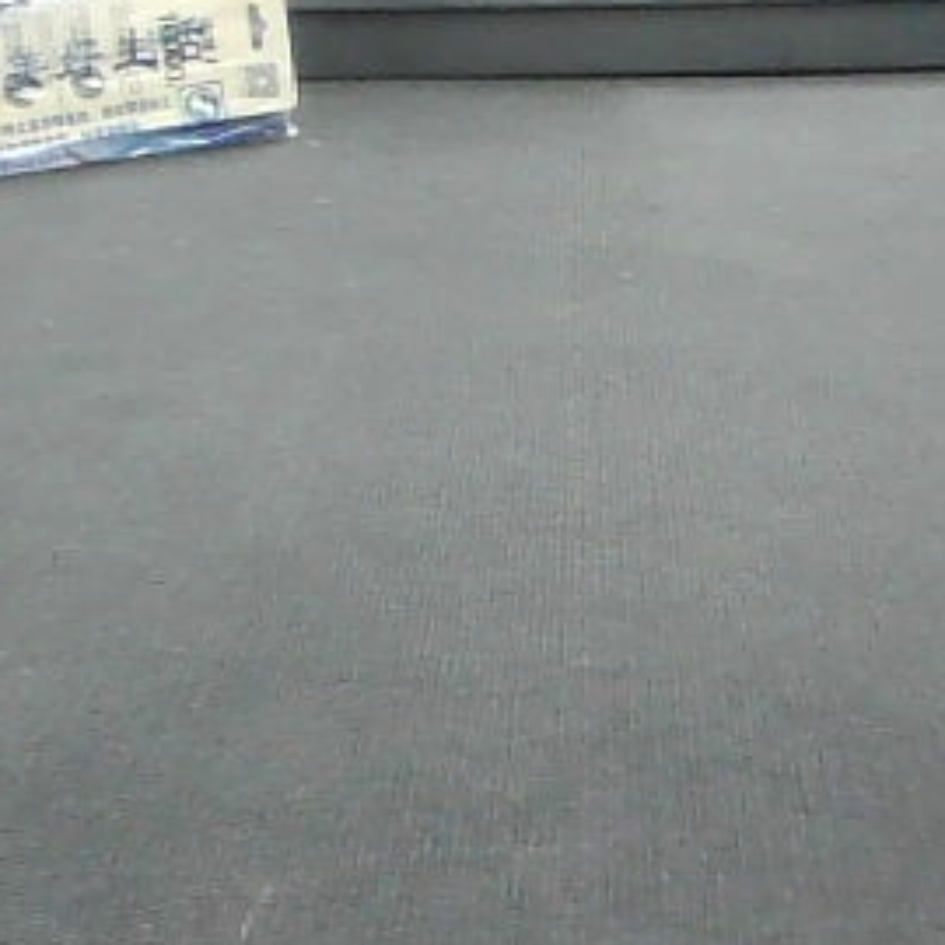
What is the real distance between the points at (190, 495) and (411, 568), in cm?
7.9
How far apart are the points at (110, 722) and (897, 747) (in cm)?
16.5
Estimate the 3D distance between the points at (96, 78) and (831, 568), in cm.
55.6
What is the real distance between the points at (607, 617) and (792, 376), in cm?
17.9
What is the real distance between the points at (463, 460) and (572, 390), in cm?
6.6
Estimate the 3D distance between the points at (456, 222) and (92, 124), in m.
0.224
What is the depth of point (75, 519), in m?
0.460
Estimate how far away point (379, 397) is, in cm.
54.9
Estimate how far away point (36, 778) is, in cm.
34.6
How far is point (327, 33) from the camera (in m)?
1.034
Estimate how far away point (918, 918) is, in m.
0.302
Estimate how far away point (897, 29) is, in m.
1.017
